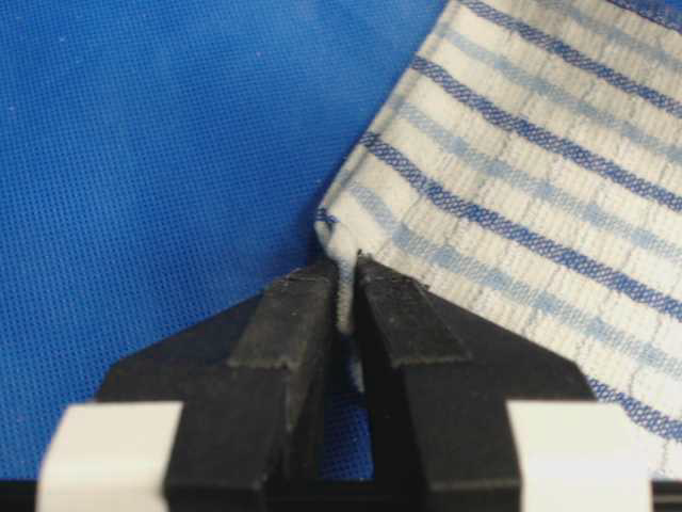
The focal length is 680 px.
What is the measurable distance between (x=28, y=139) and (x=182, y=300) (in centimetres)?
5.6

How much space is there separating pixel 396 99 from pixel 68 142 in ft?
0.278

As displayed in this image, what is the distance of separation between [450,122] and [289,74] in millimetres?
44

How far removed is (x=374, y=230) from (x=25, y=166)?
86 mm

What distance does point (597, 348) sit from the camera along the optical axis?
164 millimetres

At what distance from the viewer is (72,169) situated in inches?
6.45

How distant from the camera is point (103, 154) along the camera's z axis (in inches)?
6.51

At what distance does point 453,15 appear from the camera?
7.43 inches

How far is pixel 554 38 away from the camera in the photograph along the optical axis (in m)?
0.187

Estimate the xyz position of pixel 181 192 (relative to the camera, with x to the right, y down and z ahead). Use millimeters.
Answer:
(-35, -14, 163)

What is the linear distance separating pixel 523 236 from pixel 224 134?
0.079 metres

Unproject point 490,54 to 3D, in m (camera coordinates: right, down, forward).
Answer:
(0.045, -0.054, 0.186)

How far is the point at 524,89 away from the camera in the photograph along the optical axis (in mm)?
184

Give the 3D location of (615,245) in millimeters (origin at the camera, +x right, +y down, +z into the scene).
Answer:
(72, -1, 171)

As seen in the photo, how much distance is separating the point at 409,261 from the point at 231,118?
0.057 m

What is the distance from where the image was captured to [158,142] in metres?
0.167

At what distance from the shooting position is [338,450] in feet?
0.487

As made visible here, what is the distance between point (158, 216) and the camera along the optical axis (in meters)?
0.161
